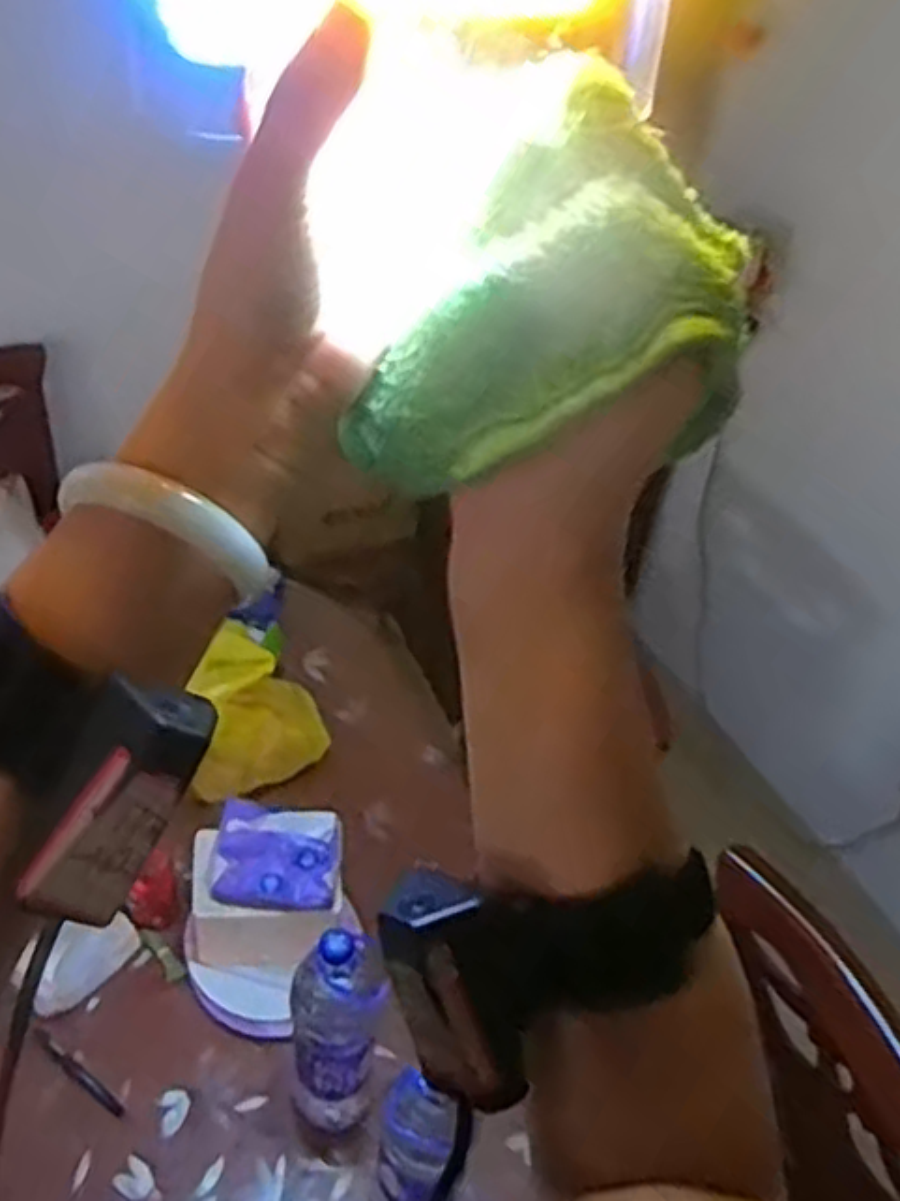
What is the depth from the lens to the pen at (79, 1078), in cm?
117.3
